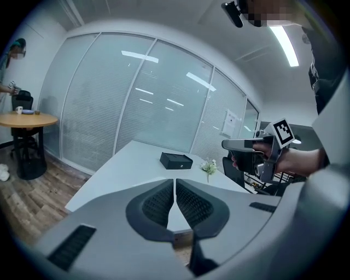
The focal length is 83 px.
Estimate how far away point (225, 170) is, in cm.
102.8
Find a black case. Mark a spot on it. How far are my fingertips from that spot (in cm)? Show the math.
Where the fingertips would meet: at (180, 177), depth ≈ 11.0 cm
Black case: at (176, 160), depth ≈ 62.8 cm
Forward = object depth - fingertip depth = 62.8 - 11.0 = 51.8 cm
Right of the fingertips ≈ 0.5 cm
Down from the fingertips ≈ 11.5 cm
Distance = √(forward² + right² + down²) = √(51.8² + 0.5² + 11.5²) = 53.1 cm
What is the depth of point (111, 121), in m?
0.952
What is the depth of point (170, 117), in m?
1.185
